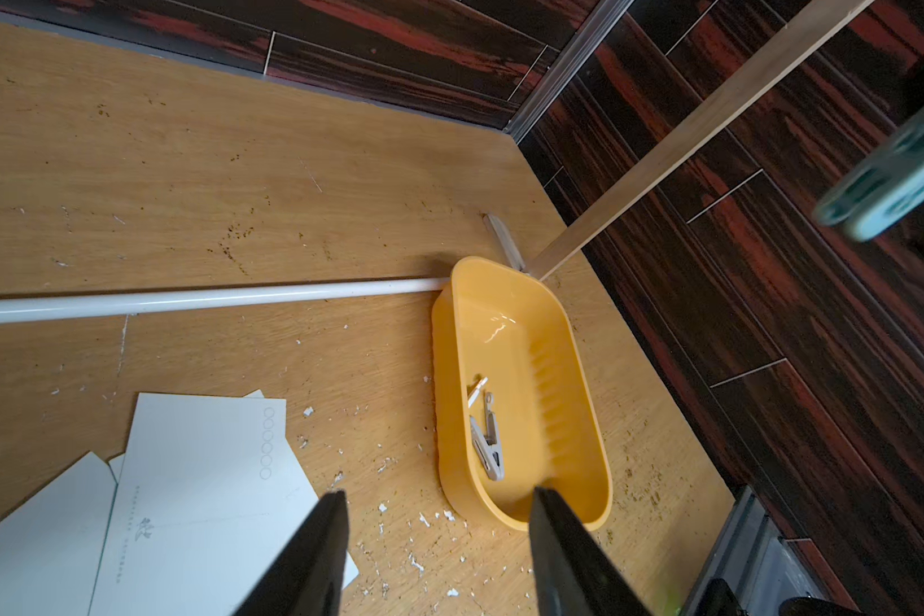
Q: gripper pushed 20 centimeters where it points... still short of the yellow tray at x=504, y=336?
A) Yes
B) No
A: A
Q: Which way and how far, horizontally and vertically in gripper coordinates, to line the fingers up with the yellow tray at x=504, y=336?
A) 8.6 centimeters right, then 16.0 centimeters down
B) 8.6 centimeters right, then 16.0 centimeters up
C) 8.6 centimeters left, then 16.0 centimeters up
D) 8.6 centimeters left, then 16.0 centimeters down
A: A
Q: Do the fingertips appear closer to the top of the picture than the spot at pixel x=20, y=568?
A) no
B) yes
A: B
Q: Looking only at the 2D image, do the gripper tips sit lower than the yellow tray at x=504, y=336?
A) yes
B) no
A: A
